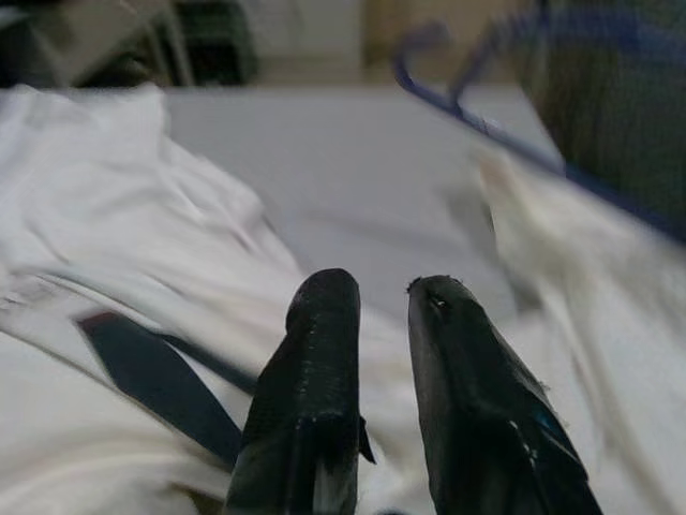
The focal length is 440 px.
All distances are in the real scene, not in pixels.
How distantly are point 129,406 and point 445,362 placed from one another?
0.143 metres

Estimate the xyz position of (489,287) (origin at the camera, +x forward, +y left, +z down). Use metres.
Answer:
(0.256, -0.084, 0.016)

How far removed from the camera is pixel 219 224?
0.906 ft

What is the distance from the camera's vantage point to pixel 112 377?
0.171m

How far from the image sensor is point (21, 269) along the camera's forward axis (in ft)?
0.810

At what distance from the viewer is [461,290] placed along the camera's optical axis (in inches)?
3.28

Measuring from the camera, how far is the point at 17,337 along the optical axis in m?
0.187

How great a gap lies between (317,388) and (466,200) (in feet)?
0.897

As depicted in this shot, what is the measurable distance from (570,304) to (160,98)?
421mm

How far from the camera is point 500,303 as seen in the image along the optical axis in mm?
246

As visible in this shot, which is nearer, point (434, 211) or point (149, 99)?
point (434, 211)

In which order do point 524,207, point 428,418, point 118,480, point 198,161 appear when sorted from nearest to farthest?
point 428,418 → point 118,480 → point 524,207 → point 198,161

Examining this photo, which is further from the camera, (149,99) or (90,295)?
(149,99)

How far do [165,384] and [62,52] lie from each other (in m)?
0.940

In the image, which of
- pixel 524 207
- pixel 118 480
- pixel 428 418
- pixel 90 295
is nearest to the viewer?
pixel 428 418

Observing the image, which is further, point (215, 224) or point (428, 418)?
point (215, 224)

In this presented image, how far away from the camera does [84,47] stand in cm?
87.7

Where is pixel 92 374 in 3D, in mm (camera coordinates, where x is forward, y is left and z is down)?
(173, 101, 46)

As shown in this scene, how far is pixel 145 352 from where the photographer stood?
0.180 meters

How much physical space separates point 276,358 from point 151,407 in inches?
4.63

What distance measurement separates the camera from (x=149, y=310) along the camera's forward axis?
0.647ft

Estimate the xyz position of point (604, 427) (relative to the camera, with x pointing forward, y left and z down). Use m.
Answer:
(0.180, -0.107, 0.070)

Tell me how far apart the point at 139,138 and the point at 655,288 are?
0.392 metres
